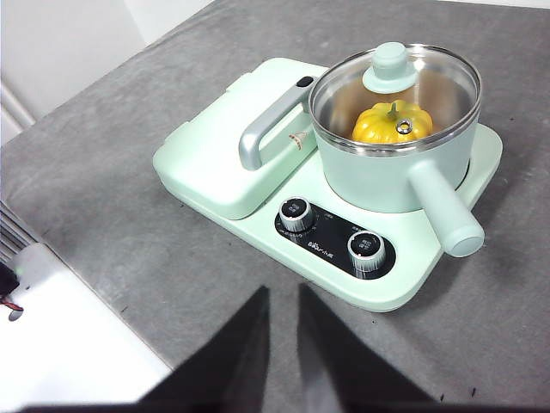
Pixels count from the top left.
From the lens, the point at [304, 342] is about 10.4 cm away.
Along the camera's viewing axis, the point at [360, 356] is 8.0 cm out.
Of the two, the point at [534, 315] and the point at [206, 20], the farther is the point at [206, 20].
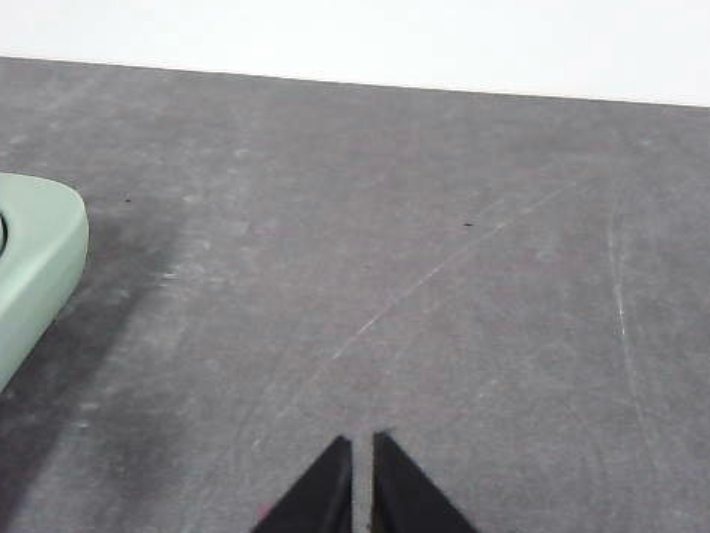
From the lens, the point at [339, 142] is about 55.6 cm away.
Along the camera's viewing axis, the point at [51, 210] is 31.5 cm out.
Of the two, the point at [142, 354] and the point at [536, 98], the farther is the point at [536, 98].
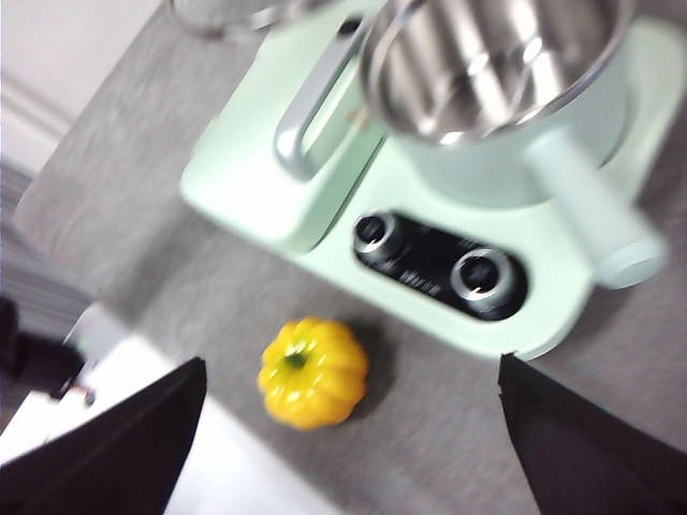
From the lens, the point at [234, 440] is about 41.4 cm away.
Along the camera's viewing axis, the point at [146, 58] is 77.2 cm out.
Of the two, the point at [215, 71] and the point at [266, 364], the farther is the point at [215, 71].
